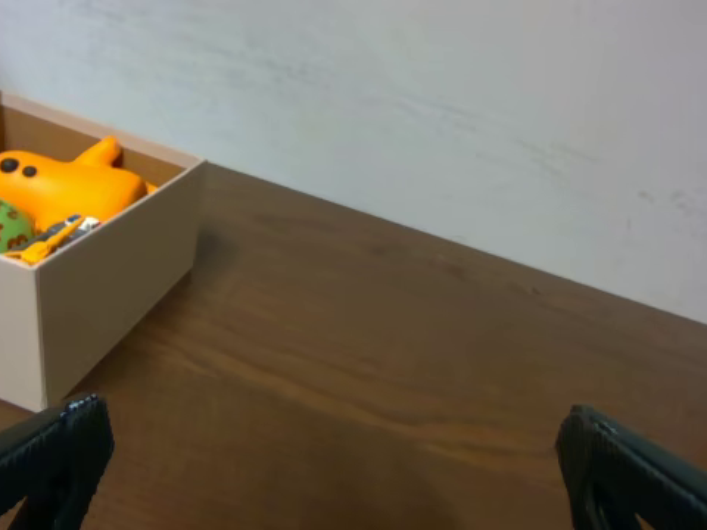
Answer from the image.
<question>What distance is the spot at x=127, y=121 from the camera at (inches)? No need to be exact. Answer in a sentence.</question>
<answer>From the lens, the spot at x=127, y=121 is about 24 inches away.</answer>
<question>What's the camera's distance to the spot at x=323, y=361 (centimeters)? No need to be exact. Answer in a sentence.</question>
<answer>The camera is separated from the spot at x=323, y=361 by 36 centimeters.</answer>
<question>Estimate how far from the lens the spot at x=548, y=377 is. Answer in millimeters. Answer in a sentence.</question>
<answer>The depth of the spot at x=548, y=377 is 428 millimeters.</answer>
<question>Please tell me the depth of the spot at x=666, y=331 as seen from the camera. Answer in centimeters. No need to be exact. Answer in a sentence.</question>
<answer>The spot at x=666, y=331 sits 58 centimeters from the camera.</answer>
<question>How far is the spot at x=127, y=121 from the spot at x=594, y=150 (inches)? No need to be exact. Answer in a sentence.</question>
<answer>Going straight from the spot at x=127, y=121 to the spot at x=594, y=150 covers 23 inches.</answer>
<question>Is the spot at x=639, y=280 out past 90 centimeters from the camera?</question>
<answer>no</answer>
